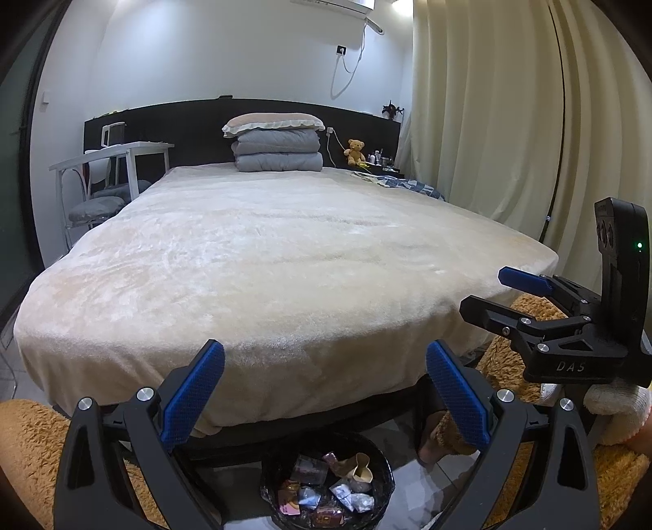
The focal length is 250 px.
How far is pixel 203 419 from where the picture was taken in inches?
9.91

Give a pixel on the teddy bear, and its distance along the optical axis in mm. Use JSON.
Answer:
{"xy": [355, 150], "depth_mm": 2144}

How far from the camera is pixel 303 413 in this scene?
0.325 meters

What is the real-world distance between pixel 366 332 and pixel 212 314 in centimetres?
17.9

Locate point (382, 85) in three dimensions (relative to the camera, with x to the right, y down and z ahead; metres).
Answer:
(0.556, -1.905, 2.011)

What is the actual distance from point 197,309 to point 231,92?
2.135 meters

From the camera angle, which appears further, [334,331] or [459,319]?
[459,319]

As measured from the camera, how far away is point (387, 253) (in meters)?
0.437

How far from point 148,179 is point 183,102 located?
0.686 meters

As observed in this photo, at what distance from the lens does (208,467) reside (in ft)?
1.345

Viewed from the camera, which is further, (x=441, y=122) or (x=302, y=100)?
(x=302, y=100)

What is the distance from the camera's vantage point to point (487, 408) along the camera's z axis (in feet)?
0.217

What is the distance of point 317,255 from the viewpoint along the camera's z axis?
403 millimetres

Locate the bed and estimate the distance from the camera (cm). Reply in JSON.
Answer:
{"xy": [285, 261], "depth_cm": 37.1}

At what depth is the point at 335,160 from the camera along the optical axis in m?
2.185

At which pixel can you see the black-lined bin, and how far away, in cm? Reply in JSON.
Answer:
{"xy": [385, 469], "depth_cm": 36.2}

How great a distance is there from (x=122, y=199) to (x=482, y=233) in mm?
1875

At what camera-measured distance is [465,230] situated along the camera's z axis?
66.0 centimetres

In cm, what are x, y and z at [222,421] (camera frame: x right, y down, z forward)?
(-14.0, 19.8, 27.3)

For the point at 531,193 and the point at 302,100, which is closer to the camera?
the point at 531,193
